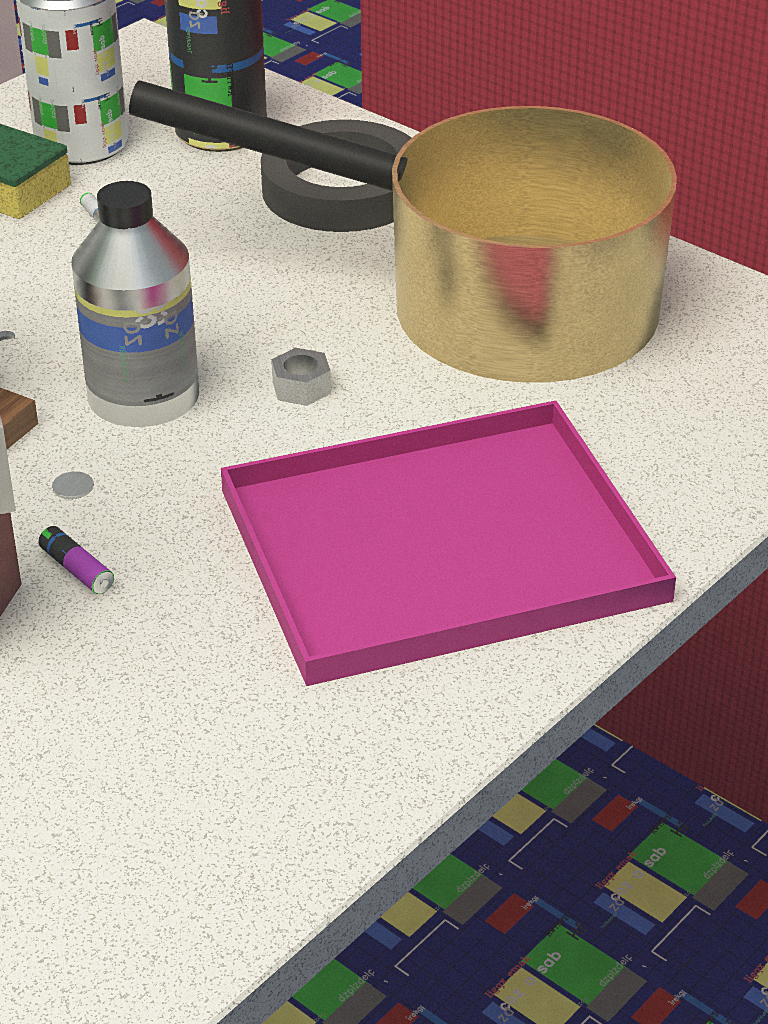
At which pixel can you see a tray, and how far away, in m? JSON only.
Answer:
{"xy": [440, 540], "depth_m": 1.090}

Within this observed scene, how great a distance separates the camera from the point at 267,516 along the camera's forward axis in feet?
3.632

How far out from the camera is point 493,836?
6.479 ft

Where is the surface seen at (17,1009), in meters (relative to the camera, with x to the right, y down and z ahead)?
(-0.155, 0.210, 0.856)

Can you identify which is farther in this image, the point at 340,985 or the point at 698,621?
the point at 340,985

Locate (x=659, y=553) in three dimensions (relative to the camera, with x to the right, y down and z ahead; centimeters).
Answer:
(14.4, 2.2, 106.0)

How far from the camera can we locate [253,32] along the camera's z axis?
4.539 feet

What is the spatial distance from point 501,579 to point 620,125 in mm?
347

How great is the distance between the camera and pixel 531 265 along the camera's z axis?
45.46 inches

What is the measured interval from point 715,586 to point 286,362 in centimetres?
29.5

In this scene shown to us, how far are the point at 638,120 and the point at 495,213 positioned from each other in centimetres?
39.0

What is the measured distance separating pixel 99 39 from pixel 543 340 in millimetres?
397

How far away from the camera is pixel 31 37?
4.458 ft

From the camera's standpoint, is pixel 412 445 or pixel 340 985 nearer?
pixel 412 445

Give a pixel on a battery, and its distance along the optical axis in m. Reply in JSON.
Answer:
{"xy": [76, 559], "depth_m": 1.063}

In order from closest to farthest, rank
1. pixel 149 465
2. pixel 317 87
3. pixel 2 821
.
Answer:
pixel 2 821, pixel 149 465, pixel 317 87

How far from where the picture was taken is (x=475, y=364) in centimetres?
121.0

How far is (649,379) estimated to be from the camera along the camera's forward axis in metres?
1.211

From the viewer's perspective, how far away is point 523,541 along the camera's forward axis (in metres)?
1.089
